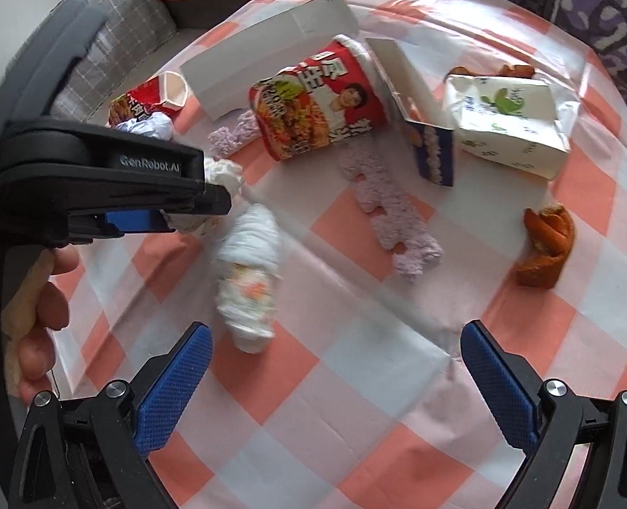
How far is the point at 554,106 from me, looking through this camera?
0.128 metres.
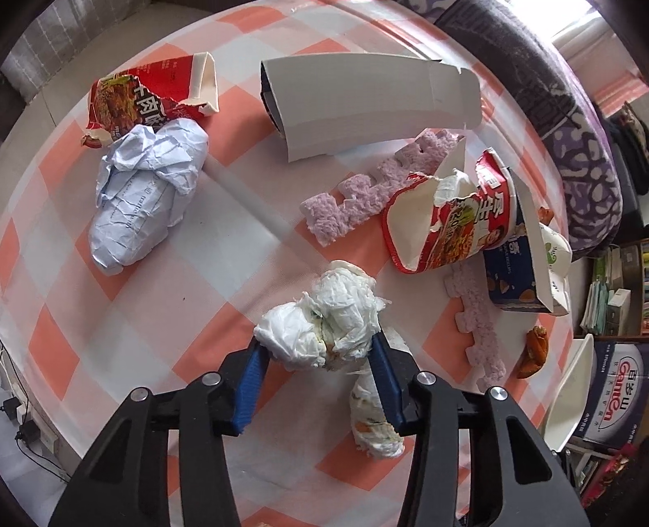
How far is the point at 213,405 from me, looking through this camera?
0.065 metres.
